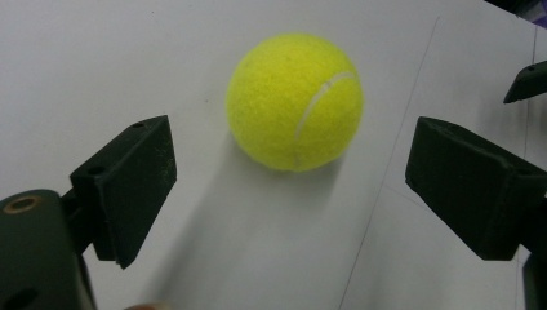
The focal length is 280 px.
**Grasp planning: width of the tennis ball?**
60 mm

